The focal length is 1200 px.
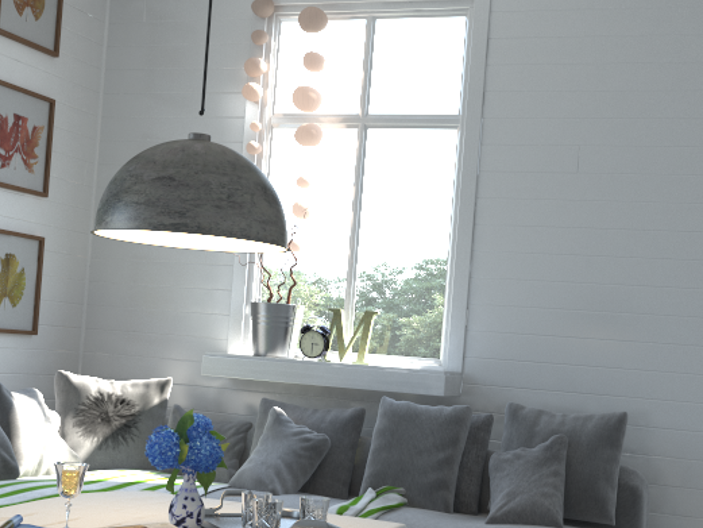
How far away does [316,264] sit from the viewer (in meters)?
7.10

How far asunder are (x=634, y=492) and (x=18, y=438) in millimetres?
3056

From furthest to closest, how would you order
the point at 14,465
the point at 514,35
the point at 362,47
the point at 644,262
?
the point at 362,47, the point at 514,35, the point at 644,262, the point at 14,465

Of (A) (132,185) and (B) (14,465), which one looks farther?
(B) (14,465)

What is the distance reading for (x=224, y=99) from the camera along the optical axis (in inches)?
290

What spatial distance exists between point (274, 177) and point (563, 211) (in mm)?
1806

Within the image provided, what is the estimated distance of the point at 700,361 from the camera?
611 cm

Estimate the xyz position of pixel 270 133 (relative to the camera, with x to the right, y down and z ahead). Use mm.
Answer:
(-481, -779, 7287)

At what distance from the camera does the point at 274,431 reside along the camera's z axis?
632 cm

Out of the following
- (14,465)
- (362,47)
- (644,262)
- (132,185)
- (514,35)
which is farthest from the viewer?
(362,47)

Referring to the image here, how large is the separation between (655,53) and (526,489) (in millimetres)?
2446

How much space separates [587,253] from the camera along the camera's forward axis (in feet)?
21.0

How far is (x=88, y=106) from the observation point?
24.9ft

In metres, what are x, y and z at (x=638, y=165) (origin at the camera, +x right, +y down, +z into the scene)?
(1.53, -0.52, 6.34)

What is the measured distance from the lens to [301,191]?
7188 mm

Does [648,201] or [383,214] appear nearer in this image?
[648,201]

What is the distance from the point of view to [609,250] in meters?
6.36

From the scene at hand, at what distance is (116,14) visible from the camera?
773 centimetres

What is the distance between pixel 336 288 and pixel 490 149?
1214 millimetres

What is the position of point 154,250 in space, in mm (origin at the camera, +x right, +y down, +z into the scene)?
(-1208, -78, 7464)

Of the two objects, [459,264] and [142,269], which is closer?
[459,264]

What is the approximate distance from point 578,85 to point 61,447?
337cm

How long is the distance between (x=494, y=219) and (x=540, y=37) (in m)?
1.02
